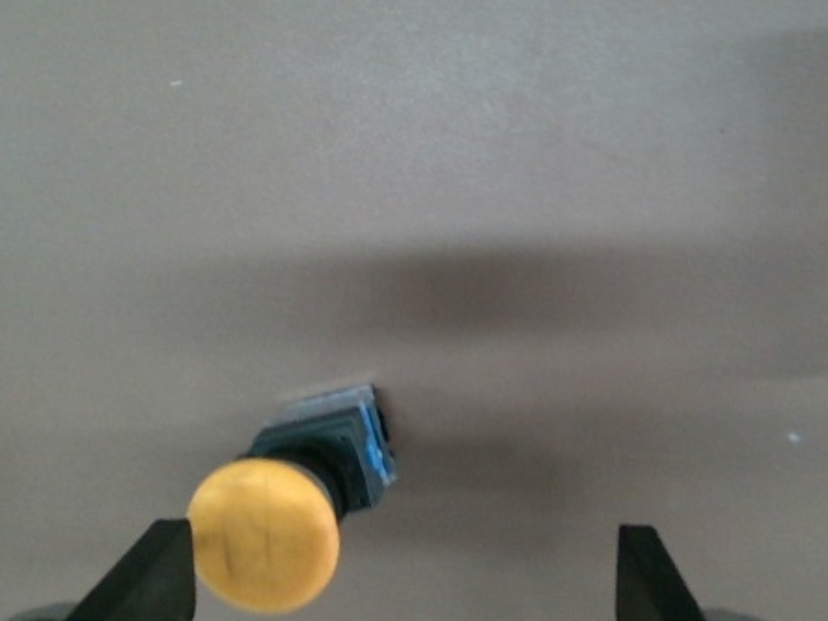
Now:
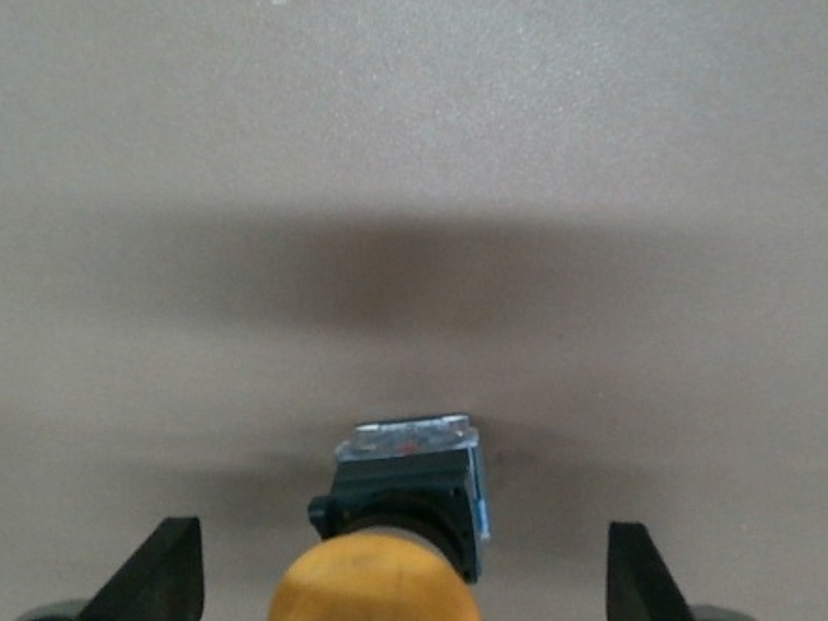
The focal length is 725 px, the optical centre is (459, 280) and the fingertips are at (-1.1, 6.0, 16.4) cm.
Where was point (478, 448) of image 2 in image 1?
[373, 408]
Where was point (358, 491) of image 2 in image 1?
[270, 446]
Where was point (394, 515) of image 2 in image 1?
[286, 454]
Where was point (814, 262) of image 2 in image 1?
[632, 226]
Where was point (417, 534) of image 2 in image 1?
[298, 463]
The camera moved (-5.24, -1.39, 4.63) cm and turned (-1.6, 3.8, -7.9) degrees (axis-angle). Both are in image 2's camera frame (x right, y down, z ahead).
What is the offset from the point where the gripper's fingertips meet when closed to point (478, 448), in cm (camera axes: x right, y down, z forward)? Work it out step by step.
Match in image 1: (373, 408)
Lens distortion: small
Corrected for the turn = (373, 408) rotated by (1.6, -3.8, 7.9) degrees = (309, 372)
Shift in x = 309 - 478 = -169 px
Pixels from centre = 309 - 459 = -150 px
Depth = (focal length · move right - pixels from centre · move ahead) / shift = (725 · (-5.24) - (-150) · 4.63) / (-169) = (-3799 - (-694.5)) / (-169) = -3104.5 / (-169) = 18.4 cm
Right of the camera = (x - centre x) · depth / focal length = (478 - 459) · 18.4 / 725 = 0.5 cm
Down from the camera = (y - centre y) · depth / focal length = (448 - 280) · 18.4 / 725 = 4.3 cm
From the fingertips = (right, down, depth) - fingertips = (0.5, 4.3, 18.4) - (-1.1, 6.0, 16.4) = (1.6, -1.7, 2.0) cm
If I closed now, would that point be between the fingertips? no
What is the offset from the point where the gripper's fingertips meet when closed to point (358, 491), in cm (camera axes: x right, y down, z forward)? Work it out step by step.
Match in image 1: (270, 446)
Lens distortion: small
Corrected for the turn = (270, 446) rotated by (1.6, -3.8, 7.9) degrees = (199, 397)
Shift in x = 199 - 358 = -159 px
Pixels from centre = 199 - 459 = -260 px
Depth = (focal length · move right - pixels from centre · move ahead) / shift = (725 · (-5.24) - (-260) · 4.63) / (-159) = (-3799 - (-1203.8)) / (-159) = -2595.2 / (-159) = 16.3 cm
Right of the camera = (x - centre x) · depth / focal length = (358 - 459) · 16.3 / 725 = -2.3 cm
Down from the camera = (y - centre y) · depth / focal length = (491 - 280) · 16.3 / 725 = 4.7 cm
From the fingertips = (right, down, depth) - fingertips = (-2.3, 4.7, 16.3) - (-1.1, 6.0, 16.4) = (-1.2, -1.3, -0.1) cm
If I closed now, would that point be between the fingertips? maybe
